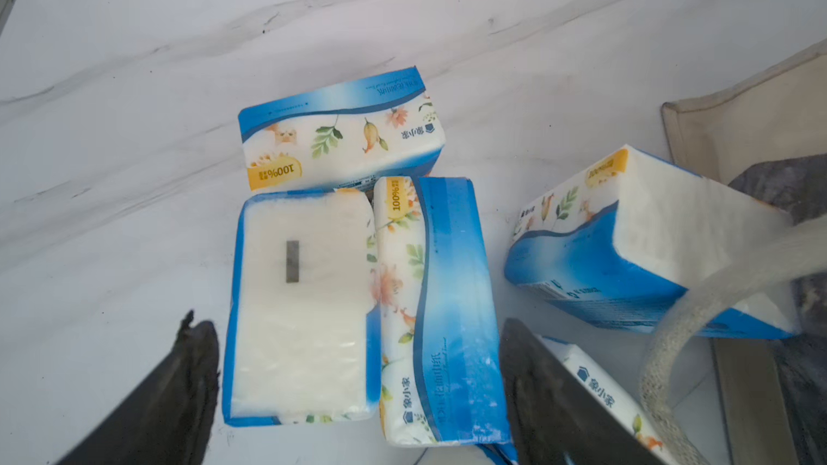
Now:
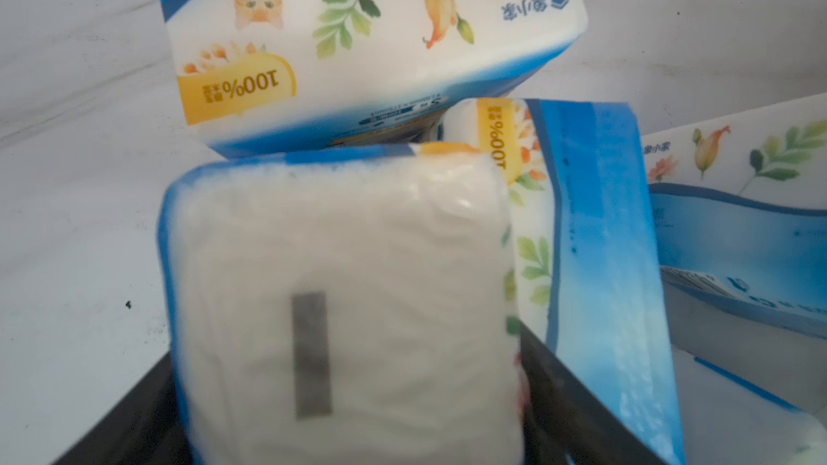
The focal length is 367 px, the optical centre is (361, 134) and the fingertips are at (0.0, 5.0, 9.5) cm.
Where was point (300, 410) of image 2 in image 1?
[287, 279]
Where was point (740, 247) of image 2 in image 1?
[551, 259]
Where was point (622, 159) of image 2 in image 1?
[460, 205]
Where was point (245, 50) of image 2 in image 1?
[278, 155]
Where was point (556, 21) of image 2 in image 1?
[429, 139]
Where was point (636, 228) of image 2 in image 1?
[470, 240]
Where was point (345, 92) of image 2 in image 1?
[325, 174]
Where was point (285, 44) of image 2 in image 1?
[297, 152]
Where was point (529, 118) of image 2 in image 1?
[412, 185]
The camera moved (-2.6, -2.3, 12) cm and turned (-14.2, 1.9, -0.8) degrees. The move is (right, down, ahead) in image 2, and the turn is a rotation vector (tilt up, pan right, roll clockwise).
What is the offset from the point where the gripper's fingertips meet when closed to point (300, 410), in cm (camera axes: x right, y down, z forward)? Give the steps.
In image 1: (287, 279)
Lens distortion: small
With the camera's turn undone = (287, 279) rotated by (14.2, -1.9, 0.8) degrees = (278, 181)
Shift in y = 181 − 410 = -229 px
Pixels from centre = 181 − 134 = 47 px
Depth = (focal length × move down − pixels from centre × move ahead) / shift = (367 × (-2.3) − 47 × 12) / (-229) = (-844.1 − 564) / (-229) = -1408.1 / (-229) = 6.1 cm
Right of the camera ≈ -1.0 cm
Down from the camera ≈ 4.3 cm
From the fingertips = (right, down, depth) − fingertips = (-1.0, 4.3, 6.1) − (0.0, 5.0, 9.5) = (-1.0, -0.7, -3.4) cm
If I closed now, would that point be between the fingertips? no
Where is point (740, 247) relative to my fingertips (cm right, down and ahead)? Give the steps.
In image 1: (551, 259)
Lens distortion: small
With the camera's turn undone = (551, 259) rotated by (14.2, -1.9, 0.8) degrees = (526, 165)
Shift in x = 526 − 740 = -214 px
Pixels from centre = 526 − 361 = 165 px
Depth = (focal length × move right − pixels from centre × move ahead) / shift = (367 × (-2.6) − 165 × 12) / (-214) = (-954.2 − 1980) / (-214) = -2934.2 / (-214) = 13.7 cm
Right of the camera ≈ 14.2 cm
Down from the camera ≈ 3.9 cm
From the fingertips = (right, down, depth) − fingertips = (14.2, 3.9, 13.7) − (0.0, 5.0, 9.5) = (14.2, -1.1, 4.2) cm
If I closed now, would that point be between the fingertips? no
